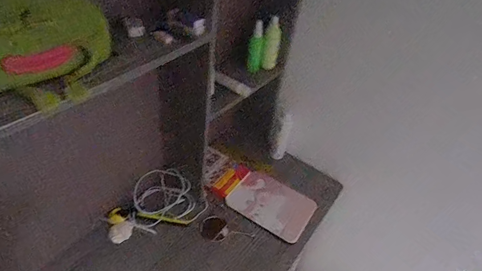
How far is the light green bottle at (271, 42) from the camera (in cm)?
80.1
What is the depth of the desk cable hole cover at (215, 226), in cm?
78.2
